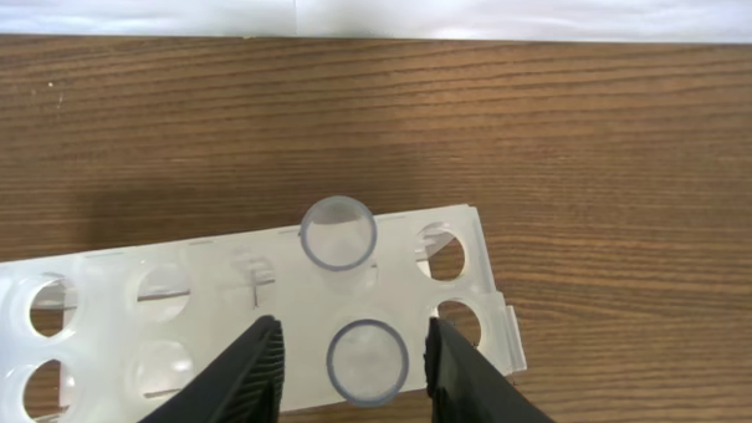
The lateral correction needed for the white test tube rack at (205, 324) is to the left.
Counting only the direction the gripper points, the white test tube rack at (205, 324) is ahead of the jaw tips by 18 mm.
